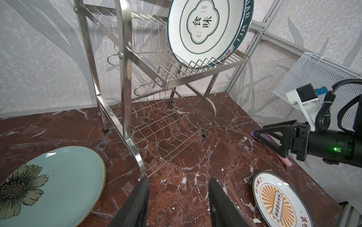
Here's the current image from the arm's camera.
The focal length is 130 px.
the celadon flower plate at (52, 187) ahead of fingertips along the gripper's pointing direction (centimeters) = 13.9
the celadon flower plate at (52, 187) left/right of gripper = left
